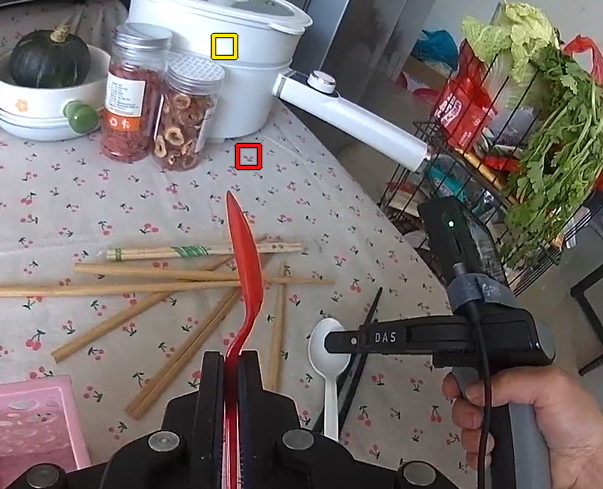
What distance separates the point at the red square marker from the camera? 49.8 centimeters.
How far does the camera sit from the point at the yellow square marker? 38.0 centimeters.
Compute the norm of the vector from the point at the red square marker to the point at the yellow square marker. 15.6 centimeters.
